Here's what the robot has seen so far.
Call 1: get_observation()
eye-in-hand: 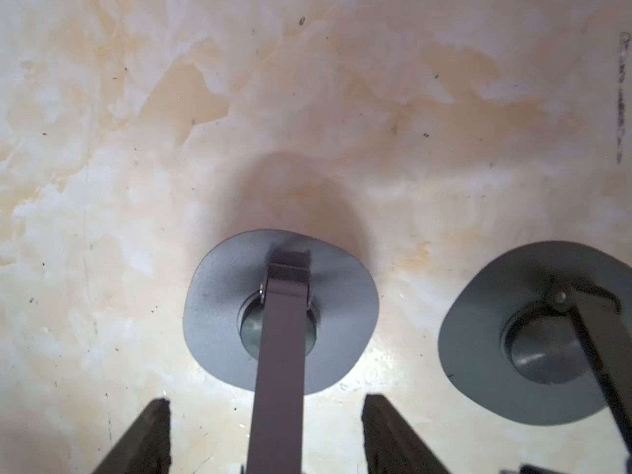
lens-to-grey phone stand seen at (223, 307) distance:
14.4 centimeters
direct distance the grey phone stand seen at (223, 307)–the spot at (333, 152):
8.1 centimeters
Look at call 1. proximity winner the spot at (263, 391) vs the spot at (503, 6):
the spot at (263, 391)
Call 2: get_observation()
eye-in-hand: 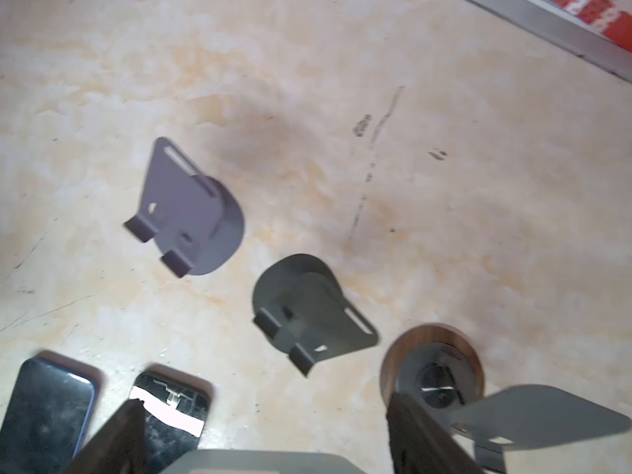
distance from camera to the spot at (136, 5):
29.0 centimeters
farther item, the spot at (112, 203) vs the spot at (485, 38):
the spot at (485, 38)
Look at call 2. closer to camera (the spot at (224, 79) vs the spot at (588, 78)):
the spot at (224, 79)
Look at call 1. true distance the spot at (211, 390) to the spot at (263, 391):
11.1 centimeters
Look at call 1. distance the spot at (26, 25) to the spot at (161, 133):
7.6 centimeters
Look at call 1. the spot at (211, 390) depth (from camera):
18.2 centimeters
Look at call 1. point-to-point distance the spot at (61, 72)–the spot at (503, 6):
18.5 centimeters
